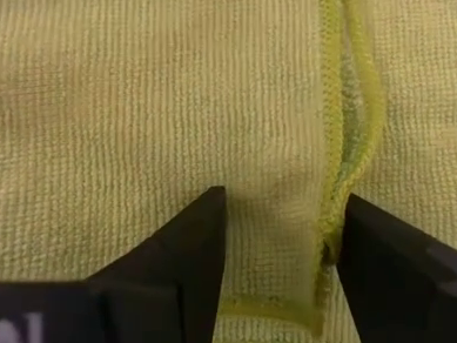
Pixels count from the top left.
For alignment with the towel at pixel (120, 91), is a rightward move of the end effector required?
No

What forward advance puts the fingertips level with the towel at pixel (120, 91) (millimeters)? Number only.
23

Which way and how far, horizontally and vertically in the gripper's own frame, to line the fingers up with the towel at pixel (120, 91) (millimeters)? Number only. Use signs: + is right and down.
-47, -31

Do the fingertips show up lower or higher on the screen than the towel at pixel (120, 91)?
Lower

